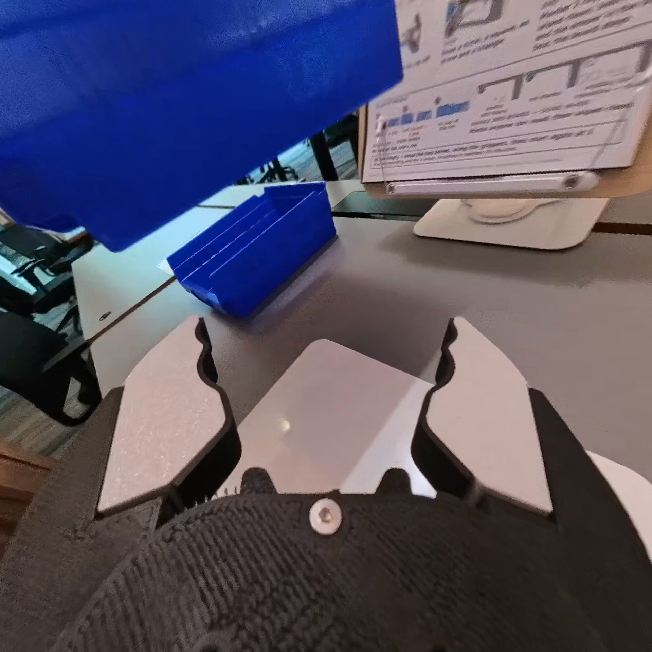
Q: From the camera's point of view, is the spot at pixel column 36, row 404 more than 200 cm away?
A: No.
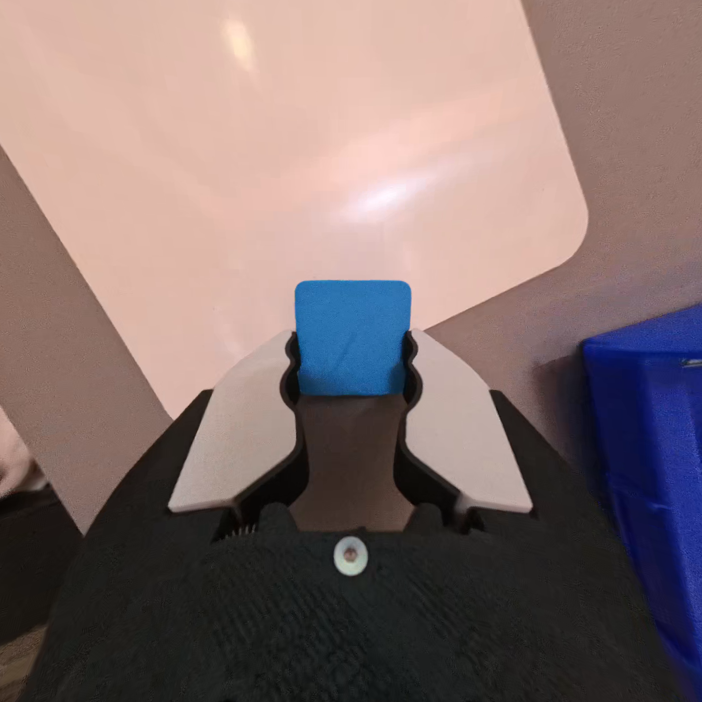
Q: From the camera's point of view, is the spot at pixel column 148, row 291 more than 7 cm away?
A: Yes.
